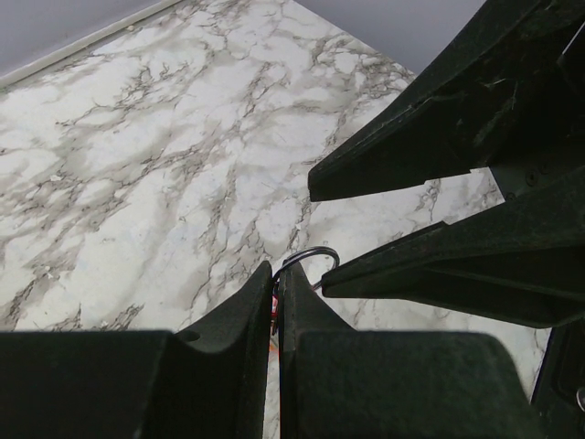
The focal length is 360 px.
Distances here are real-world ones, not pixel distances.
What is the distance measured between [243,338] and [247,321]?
1.4 centimetres

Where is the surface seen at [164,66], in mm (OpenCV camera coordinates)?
(-192, -229, 517)

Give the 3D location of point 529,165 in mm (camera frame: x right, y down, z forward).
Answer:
(86, -22, 131)

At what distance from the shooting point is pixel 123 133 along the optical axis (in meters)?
0.448

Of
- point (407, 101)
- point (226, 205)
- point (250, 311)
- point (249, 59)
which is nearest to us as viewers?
point (250, 311)

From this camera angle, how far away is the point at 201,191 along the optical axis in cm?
42.7

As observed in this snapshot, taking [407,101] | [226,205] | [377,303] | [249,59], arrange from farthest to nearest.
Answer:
[249,59]
[226,205]
[377,303]
[407,101]

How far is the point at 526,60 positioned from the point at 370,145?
51mm

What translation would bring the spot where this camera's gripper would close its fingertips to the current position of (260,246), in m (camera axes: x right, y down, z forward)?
(-0.033, 0.007, 0.257)

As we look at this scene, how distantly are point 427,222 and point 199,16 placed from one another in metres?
0.491

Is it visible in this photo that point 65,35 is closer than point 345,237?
No

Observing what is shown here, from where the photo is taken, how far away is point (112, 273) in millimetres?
363

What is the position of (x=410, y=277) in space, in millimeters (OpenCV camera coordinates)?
(38, 18, 119)

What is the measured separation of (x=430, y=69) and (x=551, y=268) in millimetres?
71

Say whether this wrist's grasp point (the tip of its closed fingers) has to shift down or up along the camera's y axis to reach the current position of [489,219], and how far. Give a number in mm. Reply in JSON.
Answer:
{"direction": "up", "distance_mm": 20}

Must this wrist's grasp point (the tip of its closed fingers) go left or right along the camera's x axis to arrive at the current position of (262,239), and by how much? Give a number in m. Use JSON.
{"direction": "left", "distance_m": 0.031}

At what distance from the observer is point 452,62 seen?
109mm

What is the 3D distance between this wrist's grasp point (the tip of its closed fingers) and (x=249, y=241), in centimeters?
26.1

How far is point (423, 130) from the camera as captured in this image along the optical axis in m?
0.122

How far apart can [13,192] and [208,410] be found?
457 millimetres

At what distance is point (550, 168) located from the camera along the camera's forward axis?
0.402 ft

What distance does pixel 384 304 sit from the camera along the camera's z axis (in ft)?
1.308

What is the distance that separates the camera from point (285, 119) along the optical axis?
0.507 meters

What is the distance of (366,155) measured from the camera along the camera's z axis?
13.0 centimetres

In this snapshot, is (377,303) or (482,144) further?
(377,303)

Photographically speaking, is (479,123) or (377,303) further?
(377,303)

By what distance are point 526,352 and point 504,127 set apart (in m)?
0.373
